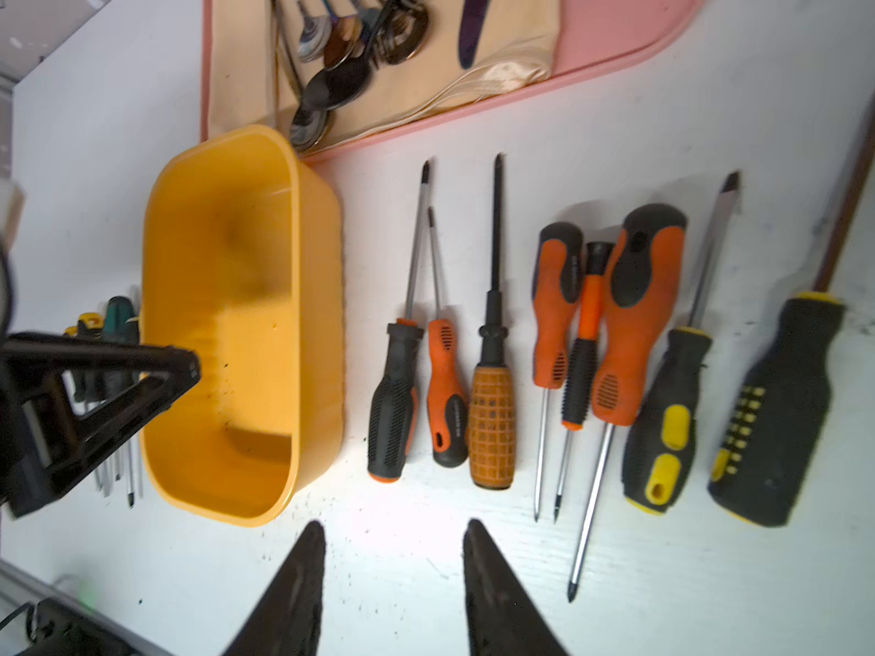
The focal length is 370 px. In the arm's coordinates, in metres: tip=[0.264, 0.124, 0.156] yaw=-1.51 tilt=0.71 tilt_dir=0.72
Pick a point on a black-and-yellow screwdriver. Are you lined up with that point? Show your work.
Black-and-yellow screwdriver: pixel (661, 442)
Spot straight below the gripper: (495, 444)
Error right in the image ≈ 0.076 m
Error up in the image ≈ 0.007 m
Image right, in the arm's axes = (cos(yaw), sin(yaw)) = (cos(-1.51), sin(-1.51)) = (0.061, -0.998)
Image up, in the arm's axes = (-sin(yaw), cos(yaw)) = (0.998, 0.061)
Move = error right * image right + error up * image up = 0.076 * (0.061, -0.998) + 0.007 * (0.998, 0.061) = (0.012, -0.075) m
New position = tip + move = (0.264, 0.124) + (0.012, -0.075) = (0.276, 0.049) m
Distance to move = sqrt(0.012^2 + (-0.075)^2) = 0.076 m
Lined up (within 0.02 m)? 0.076 >= 0.02, so no
